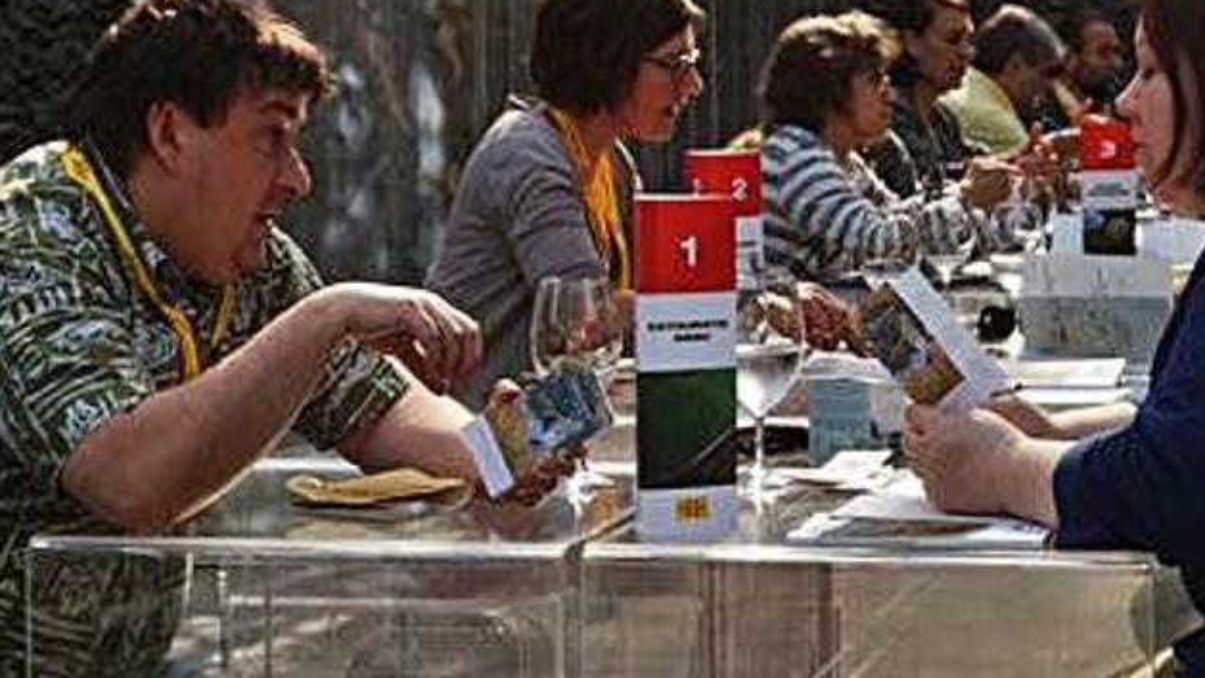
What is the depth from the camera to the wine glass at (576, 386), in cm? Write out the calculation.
Edges: (578, 278), (571, 469)
True size parallel to the image plane ≈ 16.1 cm
Apparent size = √((578 − 571)² + (469 − 278)²) = 191 px
Focal length ≈ 4340 px
Distance from the camera = focal length × true size ÷ apparent size = 4340 × 16.1 ÷ 191 = 365.8 cm
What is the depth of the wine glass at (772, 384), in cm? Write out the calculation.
Edges: (769, 291), (759, 509)
True size parallel to the image plane ≈ 19.1 cm
Apparent size = √((769 − 759)² + (509 − 291)²) = 218 px
Distance from the camera = focal length × true size ÷ apparent size = 4340 × 19.1 ÷ 218 = 380.2 cm
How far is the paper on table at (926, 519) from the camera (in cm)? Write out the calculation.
Edges: (831, 512), (1048, 530)
True size parallel to the image plane ≈ 16.5 cm
Apparent size = √((1048 − 831)² + (530 − 512)²) = 218 px
Distance from the camera = focal length × true size ÷ apparent size = 4340 × 16.5 ÷ 218 = 328.5 cm
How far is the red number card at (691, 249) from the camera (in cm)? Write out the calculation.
Edges: (633, 243), (736, 243)
True size parallel to the image plane ≈ 7.6 cm
Apparent size = 736 − 633 = 103 px
Distance from the camera = focal length × true size ÷ apparent size = 4340 × 7.6 ÷ 103 = 320.2 cm
